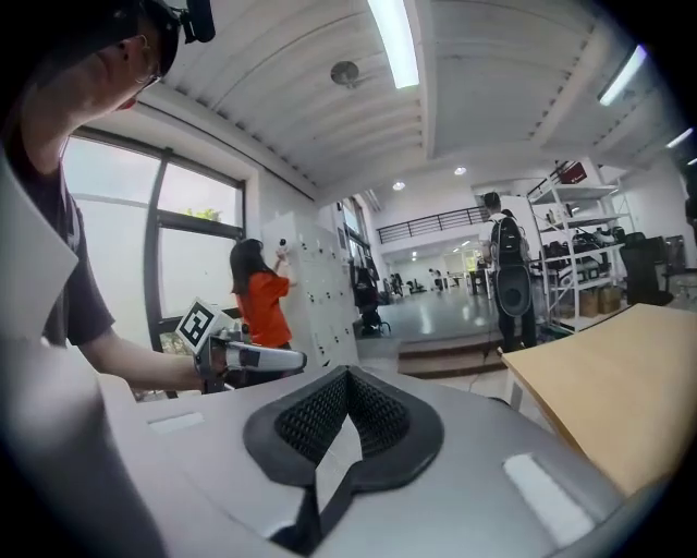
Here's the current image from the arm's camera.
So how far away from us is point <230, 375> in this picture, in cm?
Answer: Around 17.8 centimeters.
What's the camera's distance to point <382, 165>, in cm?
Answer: Around 202.2 centimeters.
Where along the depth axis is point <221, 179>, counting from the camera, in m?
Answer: Around 1.348 meters.
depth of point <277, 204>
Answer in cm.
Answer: Around 182.3 centimeters.
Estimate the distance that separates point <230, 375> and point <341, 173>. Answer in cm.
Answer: Around 267.7 centimeters.
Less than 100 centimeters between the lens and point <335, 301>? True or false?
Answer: False.
